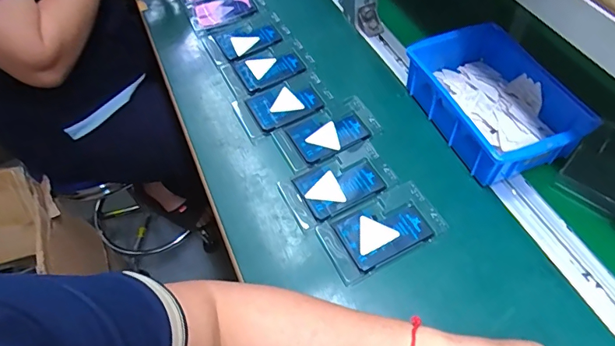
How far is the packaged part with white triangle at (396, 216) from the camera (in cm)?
47.4
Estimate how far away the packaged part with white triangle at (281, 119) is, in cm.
58.8
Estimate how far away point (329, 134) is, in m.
0.552
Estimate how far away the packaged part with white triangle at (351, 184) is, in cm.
51.8
